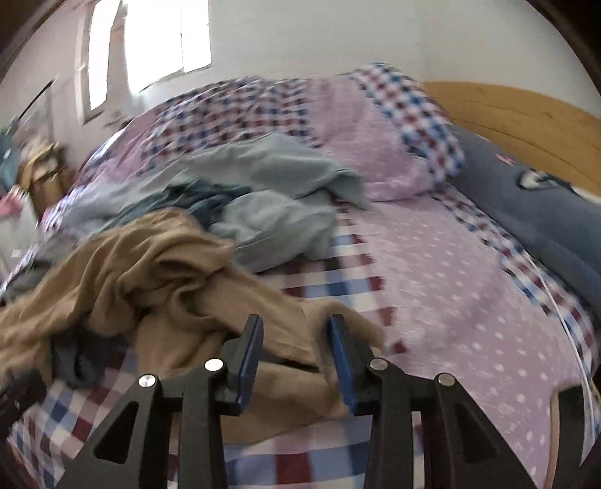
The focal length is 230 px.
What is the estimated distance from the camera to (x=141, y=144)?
1.867 ft

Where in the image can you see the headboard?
[518, 117]

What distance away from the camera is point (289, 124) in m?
0.625

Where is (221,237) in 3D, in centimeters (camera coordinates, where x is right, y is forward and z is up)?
(-10.4, 30.6, 3.2)

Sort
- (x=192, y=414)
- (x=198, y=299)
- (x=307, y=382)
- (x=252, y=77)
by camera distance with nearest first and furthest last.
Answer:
(x=192, y=414) → (x=307, y=382) → (x=198, y=299) → (x=252, y=77)

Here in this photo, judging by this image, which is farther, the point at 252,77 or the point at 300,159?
the point at 252,77

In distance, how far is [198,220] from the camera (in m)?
0.309

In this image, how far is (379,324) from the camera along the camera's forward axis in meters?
0.213

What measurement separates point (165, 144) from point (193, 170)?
208mm

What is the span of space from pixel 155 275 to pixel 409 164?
20.09 inches

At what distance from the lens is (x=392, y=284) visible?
25.4 centimetres

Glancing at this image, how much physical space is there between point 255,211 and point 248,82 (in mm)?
667

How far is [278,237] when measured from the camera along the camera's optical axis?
0.884 feet

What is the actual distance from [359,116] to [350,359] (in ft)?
2.080

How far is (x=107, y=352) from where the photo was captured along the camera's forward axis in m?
0.181

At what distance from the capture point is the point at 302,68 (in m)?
0.824

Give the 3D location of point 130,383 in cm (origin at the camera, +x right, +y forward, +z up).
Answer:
(-16.4, 15.9, -12.1)

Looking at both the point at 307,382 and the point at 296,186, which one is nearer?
the point at 307,382
